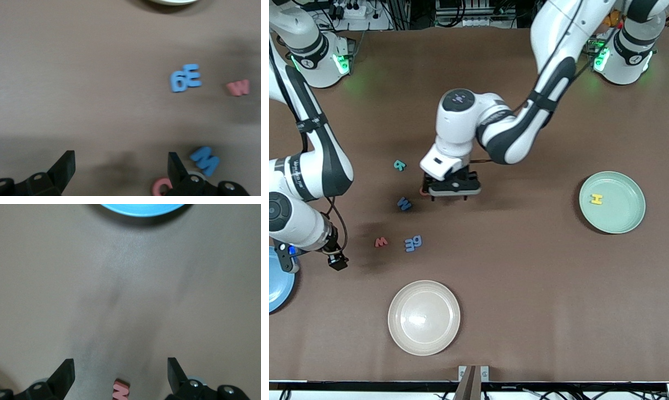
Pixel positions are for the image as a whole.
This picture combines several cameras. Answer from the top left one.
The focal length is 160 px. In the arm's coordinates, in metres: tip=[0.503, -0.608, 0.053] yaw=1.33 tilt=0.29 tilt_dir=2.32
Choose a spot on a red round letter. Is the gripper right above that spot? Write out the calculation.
Red round letter: at (161, 188)
Where the gripper would land: (117, 150)
Error right in the picture ≈ 0.062 m
Error up in the picture ≈ -0.055 m
Picture right, in the arm's axes = (cos(yaw), sin(yaw)) = (cos(1.33), sin(1.33)) = (0.238, 0.971)
Picture up, in the arm's axes = (-sin(yaw), cos(yaw)) = (-0.971, 0.238)
Move = error right · picture right + error up · picture up = 0.062 · (0.238, 0.971) + (-0.055) · (-0.971, 0.238) = (0.068, 0.047) m
Target = tip + move = (0.503, -0.608) + (0.068, 0.047) = (0.571, -0.561) m
Length of the move = √(0.068² + 0.047²) = 0.083 m
Lined up (within 0.02 m)? 0.083 ≥ 0.02, so no
